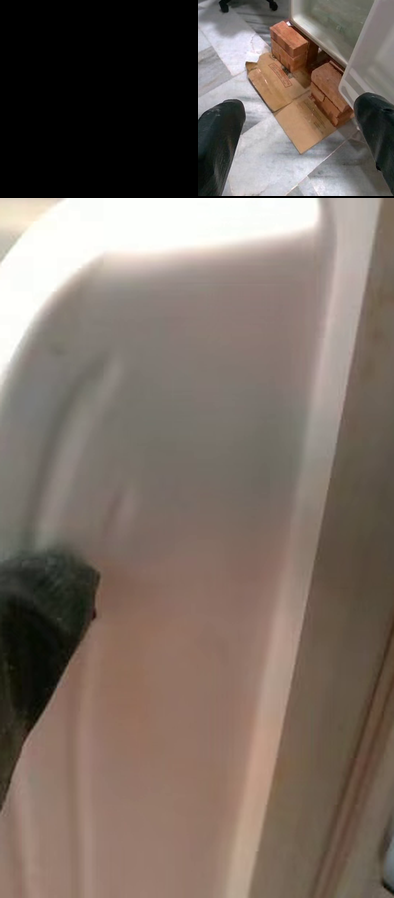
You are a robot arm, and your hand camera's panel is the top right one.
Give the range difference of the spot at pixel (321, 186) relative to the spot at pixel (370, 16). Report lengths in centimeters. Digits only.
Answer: 34.5
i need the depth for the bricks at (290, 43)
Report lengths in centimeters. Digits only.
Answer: 82.6
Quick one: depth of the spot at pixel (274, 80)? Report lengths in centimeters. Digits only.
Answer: 94.0
